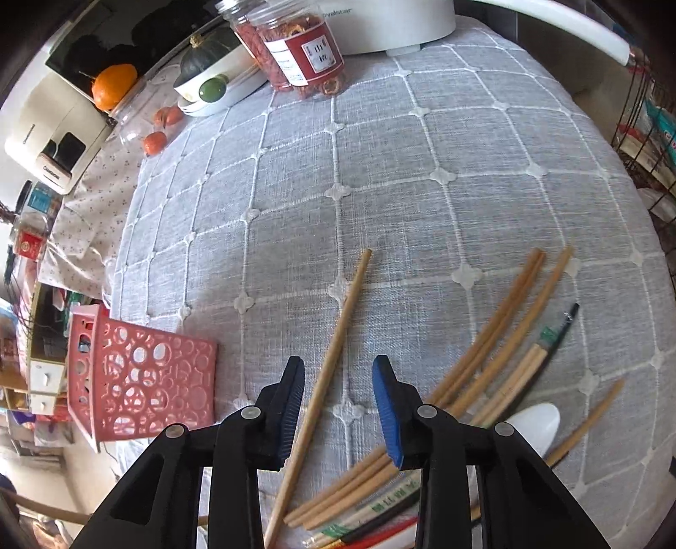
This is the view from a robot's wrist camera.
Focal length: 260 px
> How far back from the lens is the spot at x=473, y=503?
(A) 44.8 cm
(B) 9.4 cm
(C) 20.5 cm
(B)
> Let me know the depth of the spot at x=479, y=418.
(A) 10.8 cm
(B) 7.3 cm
(A)
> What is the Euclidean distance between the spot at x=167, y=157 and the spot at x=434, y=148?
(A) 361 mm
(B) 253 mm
(A)
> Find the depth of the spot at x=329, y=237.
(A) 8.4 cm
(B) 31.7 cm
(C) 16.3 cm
(C)
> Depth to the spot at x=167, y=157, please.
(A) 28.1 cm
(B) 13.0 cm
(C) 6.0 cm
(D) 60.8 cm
(A)
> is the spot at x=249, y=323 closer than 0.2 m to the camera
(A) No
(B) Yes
(B)
